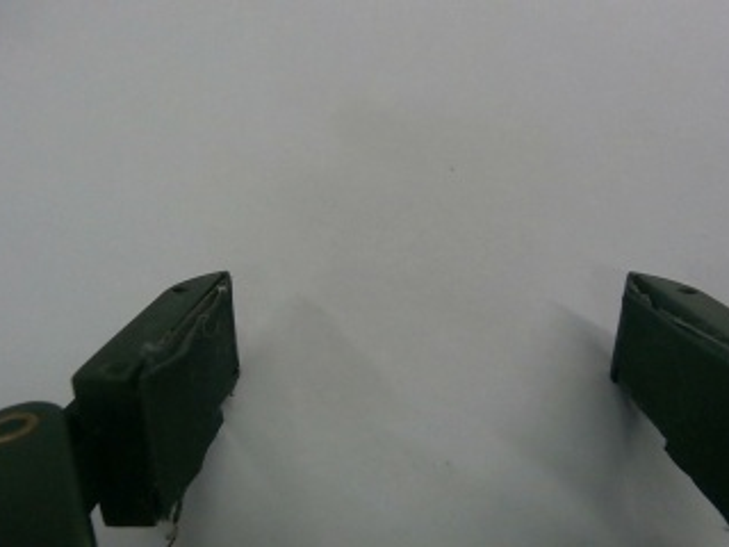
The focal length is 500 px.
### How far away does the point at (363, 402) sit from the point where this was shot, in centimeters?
Looks like 10.1 centimeters.

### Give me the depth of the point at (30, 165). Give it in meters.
0.133 meters.

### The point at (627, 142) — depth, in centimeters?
About 13.3 centimeters from the camera.

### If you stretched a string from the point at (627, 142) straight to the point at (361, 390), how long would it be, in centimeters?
Just about 9.9 centimeters.

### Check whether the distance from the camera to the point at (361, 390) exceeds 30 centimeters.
No.

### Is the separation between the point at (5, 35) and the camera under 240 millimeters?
Yes.

